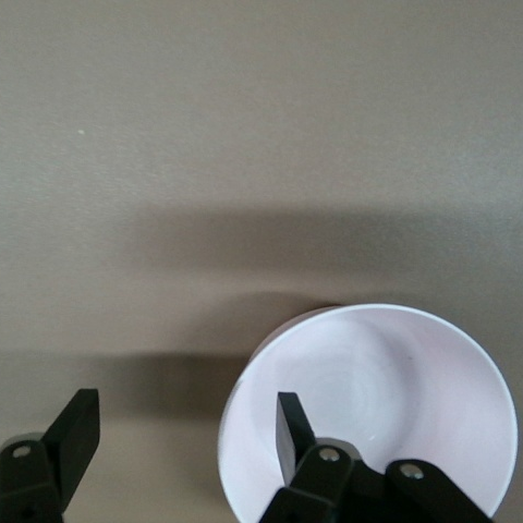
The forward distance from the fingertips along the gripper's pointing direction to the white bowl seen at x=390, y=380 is 1.5 in.
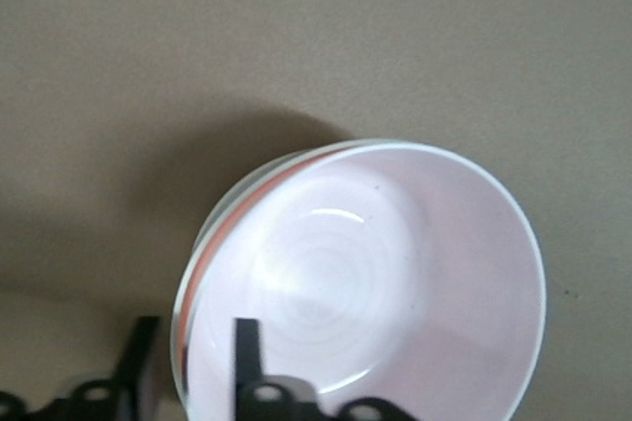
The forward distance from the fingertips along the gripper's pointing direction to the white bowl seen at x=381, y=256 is 1.6 in.
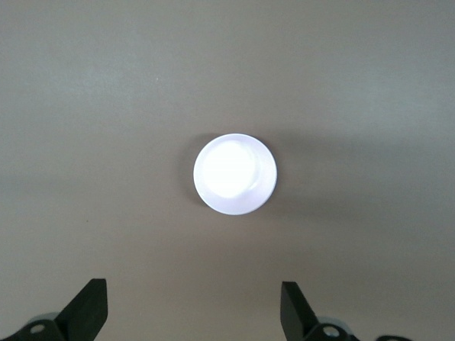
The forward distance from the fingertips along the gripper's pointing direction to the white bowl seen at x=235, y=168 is 11.5 in.
